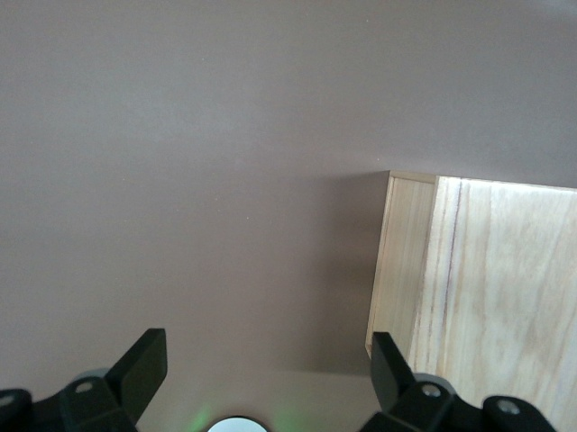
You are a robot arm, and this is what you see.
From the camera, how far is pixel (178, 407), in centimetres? About 70.4 cm
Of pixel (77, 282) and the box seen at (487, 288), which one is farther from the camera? Pixel (77, 282)
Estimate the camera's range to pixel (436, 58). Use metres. About 0.600 m
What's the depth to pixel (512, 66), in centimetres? About 60.3 cm
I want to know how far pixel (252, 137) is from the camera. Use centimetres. About 61.9 cm
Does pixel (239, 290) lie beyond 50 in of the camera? No
